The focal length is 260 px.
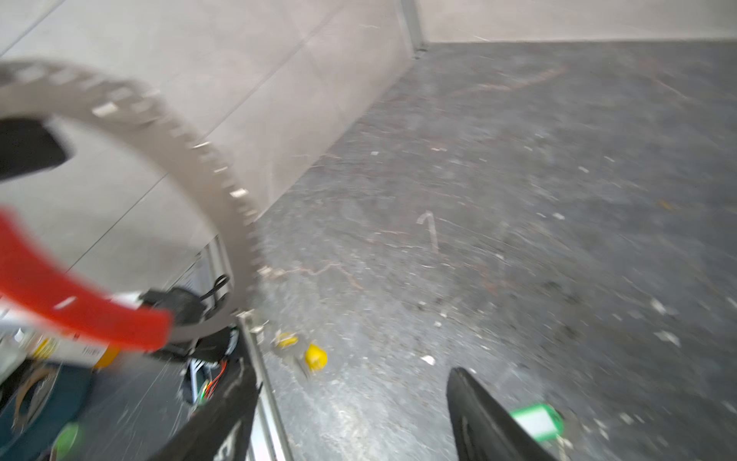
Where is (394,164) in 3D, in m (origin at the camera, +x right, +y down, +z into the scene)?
(0.081, -0.118, 0.488)

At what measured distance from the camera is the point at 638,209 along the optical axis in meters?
0.267

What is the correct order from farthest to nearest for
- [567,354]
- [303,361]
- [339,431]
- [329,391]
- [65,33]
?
[65,33] → [303,361] → [329,391] → [339,431] → [567,354]

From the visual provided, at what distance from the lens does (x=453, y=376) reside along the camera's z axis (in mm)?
84

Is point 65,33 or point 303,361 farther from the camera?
point 65,33

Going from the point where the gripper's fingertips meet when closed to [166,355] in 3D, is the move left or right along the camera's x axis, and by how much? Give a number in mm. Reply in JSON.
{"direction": "left", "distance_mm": 241}

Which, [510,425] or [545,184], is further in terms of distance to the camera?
[545,184]

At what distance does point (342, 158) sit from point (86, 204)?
0.527 metres

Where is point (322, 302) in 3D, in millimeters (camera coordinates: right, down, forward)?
(-46, 105, 402)

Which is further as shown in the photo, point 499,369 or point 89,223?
point 89,223

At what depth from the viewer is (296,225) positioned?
0.537m

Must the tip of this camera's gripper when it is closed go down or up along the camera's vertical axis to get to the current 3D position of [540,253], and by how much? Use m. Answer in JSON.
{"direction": "up", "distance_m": 0.026}

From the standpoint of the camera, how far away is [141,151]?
0.111m

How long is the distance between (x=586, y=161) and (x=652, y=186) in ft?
0.210

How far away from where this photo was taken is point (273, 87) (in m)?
0.598

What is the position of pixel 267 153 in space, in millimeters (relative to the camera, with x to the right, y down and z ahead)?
(-214, -184, 654)

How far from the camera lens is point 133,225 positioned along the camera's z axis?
57.7 centimetres

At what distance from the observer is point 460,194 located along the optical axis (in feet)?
1.249

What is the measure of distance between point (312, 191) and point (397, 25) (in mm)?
486

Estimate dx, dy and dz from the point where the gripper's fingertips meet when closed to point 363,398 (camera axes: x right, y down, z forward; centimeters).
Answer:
(1.4, 13.2, 20.6)

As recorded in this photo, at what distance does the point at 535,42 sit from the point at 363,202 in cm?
42.0

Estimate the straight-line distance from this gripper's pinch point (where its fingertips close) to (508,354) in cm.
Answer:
23.5

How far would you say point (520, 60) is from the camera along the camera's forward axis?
0.469 metres

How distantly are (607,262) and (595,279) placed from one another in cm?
2.1

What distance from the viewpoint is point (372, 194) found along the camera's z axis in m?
0.475

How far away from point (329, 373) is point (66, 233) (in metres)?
0.607

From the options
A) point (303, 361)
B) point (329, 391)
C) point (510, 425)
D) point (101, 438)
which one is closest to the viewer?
point (510, 425)
